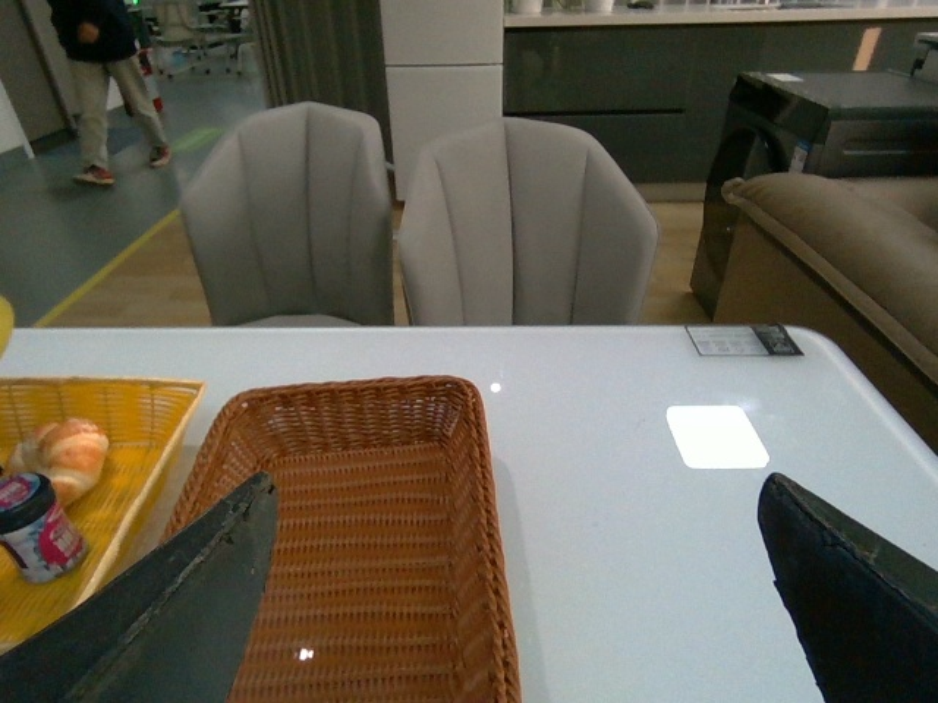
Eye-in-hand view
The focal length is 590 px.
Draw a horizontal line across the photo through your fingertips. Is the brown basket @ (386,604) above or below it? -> below
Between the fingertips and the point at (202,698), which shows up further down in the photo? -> the point at (202,698)
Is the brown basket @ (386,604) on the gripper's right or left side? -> left
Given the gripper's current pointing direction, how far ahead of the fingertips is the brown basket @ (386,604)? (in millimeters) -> roughly 210 millimeters
